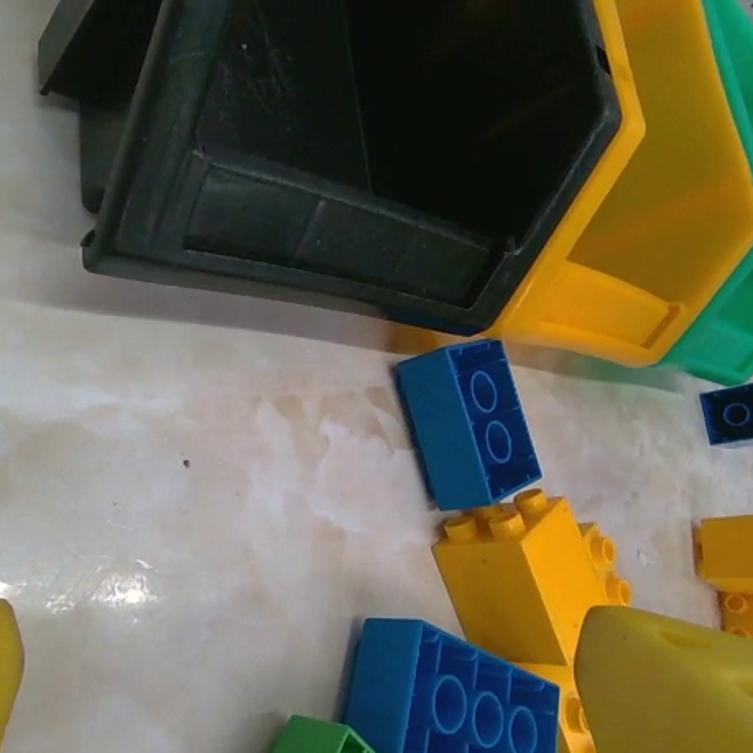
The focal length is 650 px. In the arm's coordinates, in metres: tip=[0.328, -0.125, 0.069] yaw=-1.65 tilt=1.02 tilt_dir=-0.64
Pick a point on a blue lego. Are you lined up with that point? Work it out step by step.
Blue lego: at (469, 420)
Where the gripper would land if lowered straight down: (124, 633)
Offset right in the picture ≈ 0.089 m
Offset up in the picture ≈ 0.059 m
Picture right, in the arm's axes = (cos(yaw), sin(yaw)) = (cos(-1.65), sin(-1.65)) = (-0.079, -0.997)
Picture up, in the arm's axes = (-sin(yaw), cos(yaw)) = (0.997, -0.079)
Move = offset right × picture right + offset up × picture up = 0.089 × (-0.079, -0.997) + 0.059 × (0.997, -0.079) = (0.052, -0.093) m
Target = tip + move = (0.328, -0.125) + (0.052, -0.093) = (0.380, -0.218) m
Distance to move = √(0.052² + (-0.093)²) = 0.107 m
Lined up (within 0.02 m)? 0.107 ≥ 0.02, so no
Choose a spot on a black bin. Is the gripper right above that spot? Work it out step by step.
Black bin: at (272, 214)
Where the gripper would land if lowered straight down: (124, 633)
Offset right in the picture ≈ 0.003 m
Offset up in the picture ≈ 0.080 m
Picture right, in the arm's axes = (cos(yaw), sin(yaw)) = (cos(-1.65), sin(-1.65)) = (-0.079, -0.997)
Picture up, in the arm's axes = (-sin(yaw), cos(yaw)) = (0.997, -0.079)
Move = offset right × picture right + offset up × picture up = 0.003 × (-0.079, -0.997) + 0.080 × (0.997, -0.079) = (0.080, -0.009) m
Target = tip + move = (0.328, -0.125) + (0.080, -0.009) = (0.408, -0.134) m
Distance to move = √(0.080² + (-0.009)²) = 0.081 m
Lined up (within 0.02 m)? 0.081 ≥ 0.02, so no
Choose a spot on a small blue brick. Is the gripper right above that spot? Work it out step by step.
Small blue brick: at (743, 411)
Where the gripper would land if lowered straight down: (124, 633)
Offset right in the picture ≈ 0.357 m
Offset up in the picture ≈ 0.121 m
Picture right, in the arm's axes = (cos(yaw), sin(yaw)) = (cos(-1.65), sin(-1.65)) = (-0.079, -0.997)
Picture up, in the arm's axes = (-sin(yaw), cos(yaw)) = (0.997, -0.079)
Move = offset right × picture right + offset up × picture up = 0.357 × (-0.079, -0.997) + 0.121 × (0.997, -0.079) = (0.092, -0.365) m
Target = tip + move = (0.328, -0.125) + (0.092, -0.365) = (0.420, -0.490) m
Distance to move = √(0.092² + (-0.365)²) = 0.376 m
Lined up (within 0.02 m)? 0.376 ≥ 0.02, so no
